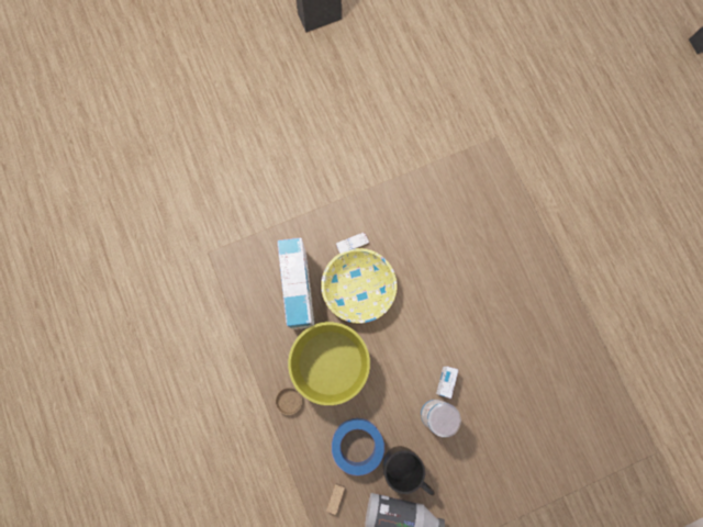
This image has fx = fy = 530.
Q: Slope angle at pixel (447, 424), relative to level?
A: 0°
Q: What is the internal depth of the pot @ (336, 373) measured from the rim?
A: 103 millimetres
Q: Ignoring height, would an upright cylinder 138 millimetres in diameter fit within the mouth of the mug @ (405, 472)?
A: no
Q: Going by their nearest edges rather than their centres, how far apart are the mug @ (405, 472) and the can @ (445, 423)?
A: 56 millimetres
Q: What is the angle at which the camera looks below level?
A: 79°
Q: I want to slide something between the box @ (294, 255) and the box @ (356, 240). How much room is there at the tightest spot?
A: 74 millimetres
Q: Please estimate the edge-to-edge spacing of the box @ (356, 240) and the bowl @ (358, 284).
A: 19 millimetres
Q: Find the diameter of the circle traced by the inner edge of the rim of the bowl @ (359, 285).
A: 158 millimetres
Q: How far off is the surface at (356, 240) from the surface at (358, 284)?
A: 103 millimetres
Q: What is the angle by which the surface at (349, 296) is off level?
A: 0°
